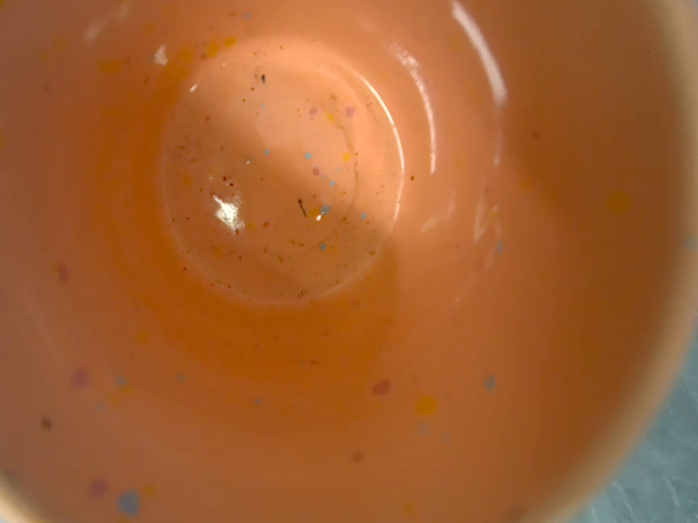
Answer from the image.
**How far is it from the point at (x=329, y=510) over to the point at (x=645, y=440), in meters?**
About 0.241 meters apart.

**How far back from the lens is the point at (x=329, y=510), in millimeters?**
Estimated at 75 millimeters.

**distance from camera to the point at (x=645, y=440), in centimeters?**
The point at (x=645, y=440) sits about 25.4 centimeters away.

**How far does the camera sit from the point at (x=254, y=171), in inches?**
The depth is 5.0 inches.

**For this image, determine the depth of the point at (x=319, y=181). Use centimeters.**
I'd say 13.2 centimeters.

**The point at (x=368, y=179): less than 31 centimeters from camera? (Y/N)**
Y.

